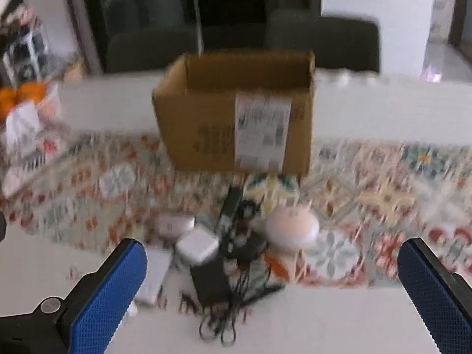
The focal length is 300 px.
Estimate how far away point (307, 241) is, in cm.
37.2
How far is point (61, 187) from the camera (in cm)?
48.5
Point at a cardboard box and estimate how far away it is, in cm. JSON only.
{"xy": [200, 96], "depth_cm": 40.4}
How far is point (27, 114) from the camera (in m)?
0.489
